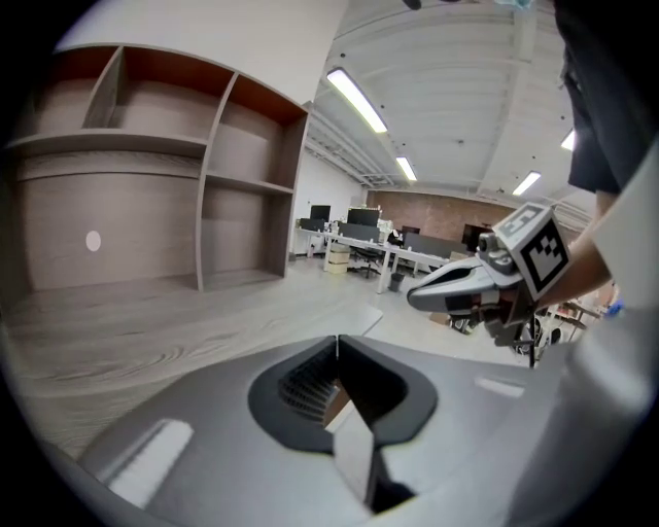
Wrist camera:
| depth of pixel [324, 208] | 350.9 centimeters |
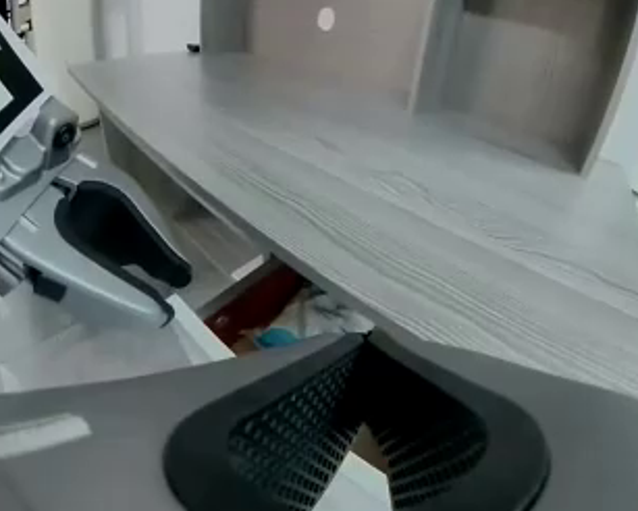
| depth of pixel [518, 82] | 38.2 centimeters |
